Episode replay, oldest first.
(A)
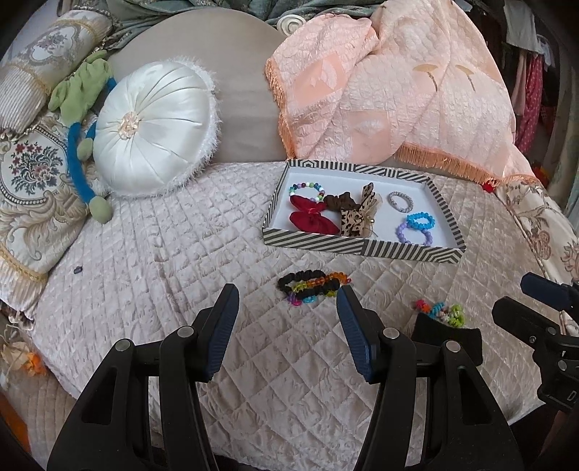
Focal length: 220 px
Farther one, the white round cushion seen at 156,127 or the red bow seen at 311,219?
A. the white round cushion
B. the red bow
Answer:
A
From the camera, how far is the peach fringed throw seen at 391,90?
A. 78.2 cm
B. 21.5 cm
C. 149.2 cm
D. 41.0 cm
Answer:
D
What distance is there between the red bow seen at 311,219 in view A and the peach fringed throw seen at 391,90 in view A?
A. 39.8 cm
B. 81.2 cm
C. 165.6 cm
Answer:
A
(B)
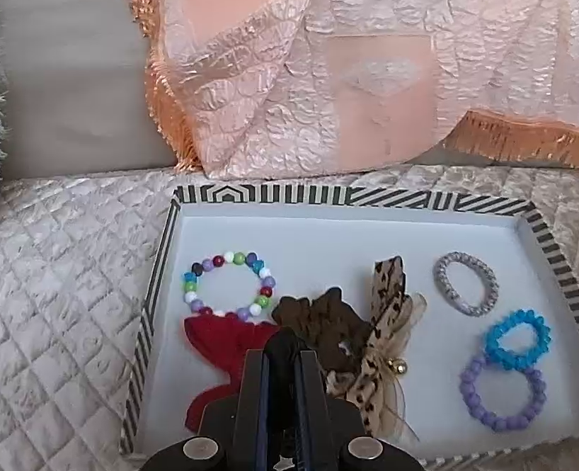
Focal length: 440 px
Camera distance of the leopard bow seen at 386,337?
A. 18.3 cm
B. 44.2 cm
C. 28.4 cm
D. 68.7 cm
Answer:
C
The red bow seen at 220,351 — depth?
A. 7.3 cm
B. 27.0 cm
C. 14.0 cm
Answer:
B
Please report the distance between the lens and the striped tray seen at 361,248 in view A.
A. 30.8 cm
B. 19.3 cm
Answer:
A
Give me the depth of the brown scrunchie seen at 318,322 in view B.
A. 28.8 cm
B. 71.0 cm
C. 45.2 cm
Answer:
A
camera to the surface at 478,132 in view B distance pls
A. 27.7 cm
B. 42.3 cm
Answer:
B
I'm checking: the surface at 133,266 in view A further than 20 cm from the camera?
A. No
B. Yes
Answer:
B
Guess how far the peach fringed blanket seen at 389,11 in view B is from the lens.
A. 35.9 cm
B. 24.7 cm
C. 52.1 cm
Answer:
A
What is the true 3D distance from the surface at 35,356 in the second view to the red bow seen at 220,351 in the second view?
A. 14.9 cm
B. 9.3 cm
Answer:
A
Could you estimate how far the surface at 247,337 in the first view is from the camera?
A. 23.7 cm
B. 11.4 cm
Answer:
A
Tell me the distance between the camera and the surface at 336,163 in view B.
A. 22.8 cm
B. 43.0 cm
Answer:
B
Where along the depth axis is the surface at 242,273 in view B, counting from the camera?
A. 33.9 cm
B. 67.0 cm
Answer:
A
